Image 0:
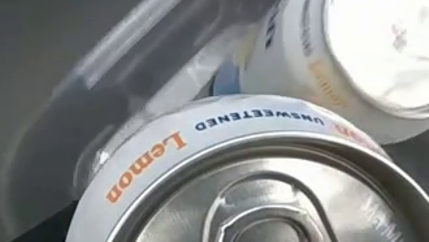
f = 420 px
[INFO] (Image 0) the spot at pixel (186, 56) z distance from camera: 23.9 cm
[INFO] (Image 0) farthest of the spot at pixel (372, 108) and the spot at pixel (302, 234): the spot at pixel (372, 108)
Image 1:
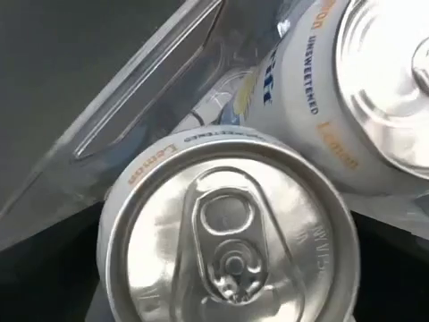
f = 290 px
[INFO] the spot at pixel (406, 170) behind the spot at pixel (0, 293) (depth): 2.1 cm
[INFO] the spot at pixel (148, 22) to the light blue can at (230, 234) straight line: 16.3 cm
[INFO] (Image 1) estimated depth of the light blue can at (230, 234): 7.0 cm
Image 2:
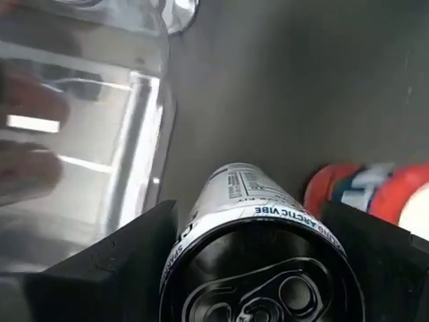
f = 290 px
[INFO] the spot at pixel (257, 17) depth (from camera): 24.3 cm
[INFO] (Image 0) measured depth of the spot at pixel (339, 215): 7.1 cm
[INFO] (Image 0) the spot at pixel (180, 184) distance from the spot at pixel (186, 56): 17.8 cm
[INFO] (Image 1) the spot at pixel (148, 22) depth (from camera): 18.3 cm
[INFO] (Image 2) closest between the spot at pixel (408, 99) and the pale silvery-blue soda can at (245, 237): the pale silvery-blue soda can at (245, 237)
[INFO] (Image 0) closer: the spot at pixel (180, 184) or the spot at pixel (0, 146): the spot at pixel (180, 184)
